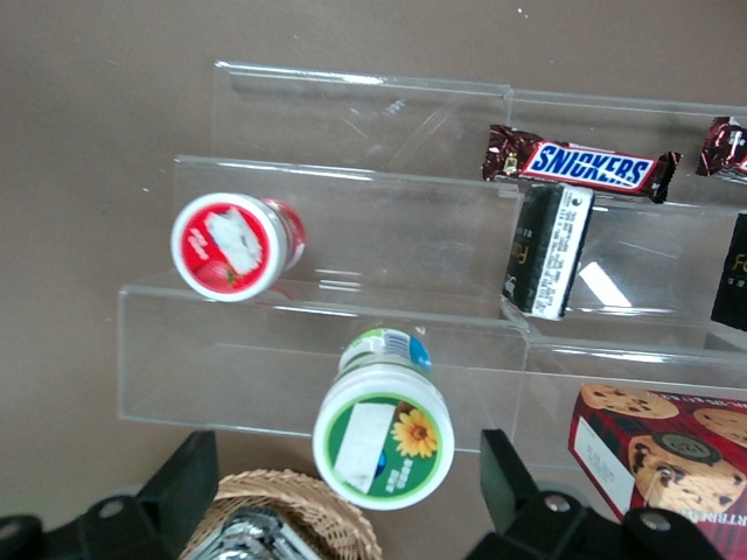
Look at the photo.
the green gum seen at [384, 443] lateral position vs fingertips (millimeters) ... 12 right
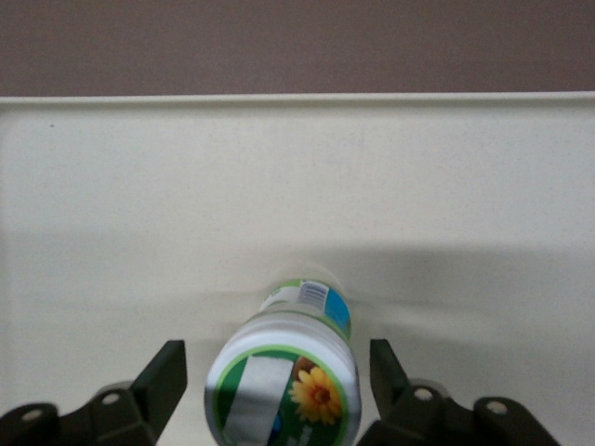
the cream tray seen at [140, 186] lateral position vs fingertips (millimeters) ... 83 left
